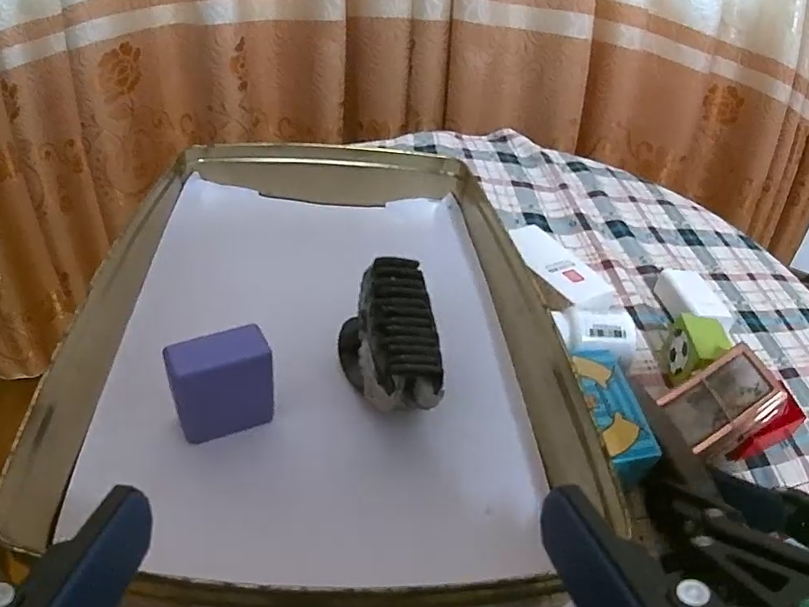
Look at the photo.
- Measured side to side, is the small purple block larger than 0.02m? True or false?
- True
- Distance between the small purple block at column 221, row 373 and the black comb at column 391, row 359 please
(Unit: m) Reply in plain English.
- 0.062m or so.
